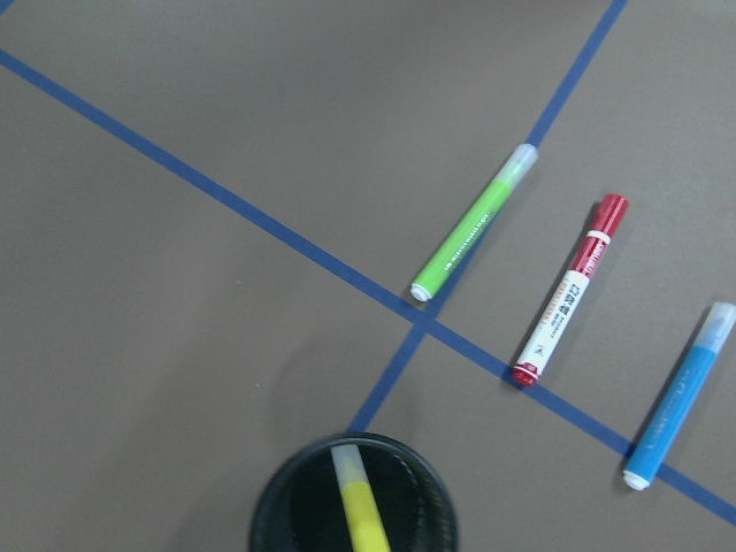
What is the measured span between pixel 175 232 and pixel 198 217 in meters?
0.018

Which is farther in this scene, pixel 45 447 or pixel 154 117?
pixel 154 117

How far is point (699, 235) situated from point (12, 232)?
47.0cm

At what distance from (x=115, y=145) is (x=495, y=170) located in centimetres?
26.9

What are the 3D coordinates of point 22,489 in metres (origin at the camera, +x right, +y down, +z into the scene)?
(-0.208, 0.127, 0.319)

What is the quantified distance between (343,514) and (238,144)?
256 millimetres

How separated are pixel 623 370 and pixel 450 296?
120 millimetres

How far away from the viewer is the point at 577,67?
0.401m

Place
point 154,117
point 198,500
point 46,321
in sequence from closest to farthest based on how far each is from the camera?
1. point 198,500
2. point 46,321
3. point 154,117

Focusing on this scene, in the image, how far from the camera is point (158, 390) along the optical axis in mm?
335

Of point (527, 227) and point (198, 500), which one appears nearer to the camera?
point (198, 500)

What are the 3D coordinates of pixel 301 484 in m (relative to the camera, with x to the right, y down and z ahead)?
(-0.039, 0.122, 0.315)

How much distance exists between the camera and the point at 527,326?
1.146ft

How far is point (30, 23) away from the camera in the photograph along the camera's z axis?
403 millimetres

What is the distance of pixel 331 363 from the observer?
34.1 cm

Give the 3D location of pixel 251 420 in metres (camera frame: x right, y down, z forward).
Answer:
(-0.072, 0.088, 0.331)

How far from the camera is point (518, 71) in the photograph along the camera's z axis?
0.399 m

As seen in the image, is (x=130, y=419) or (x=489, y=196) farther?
(x=489, y=196)

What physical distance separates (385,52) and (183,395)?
28.4 cm

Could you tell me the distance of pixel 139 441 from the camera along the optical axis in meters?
0.327

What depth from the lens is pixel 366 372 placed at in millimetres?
340

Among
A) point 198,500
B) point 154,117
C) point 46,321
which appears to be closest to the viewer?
point 198,500

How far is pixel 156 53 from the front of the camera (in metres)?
0.398
